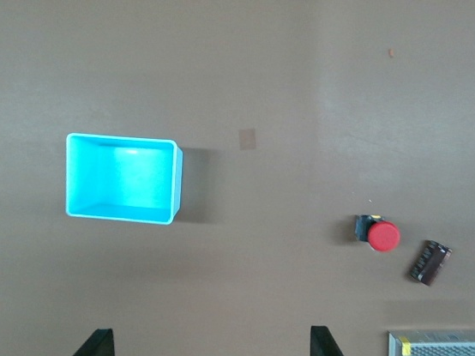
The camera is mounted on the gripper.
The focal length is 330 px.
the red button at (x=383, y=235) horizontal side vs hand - Right.
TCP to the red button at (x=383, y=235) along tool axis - 0.249 m.
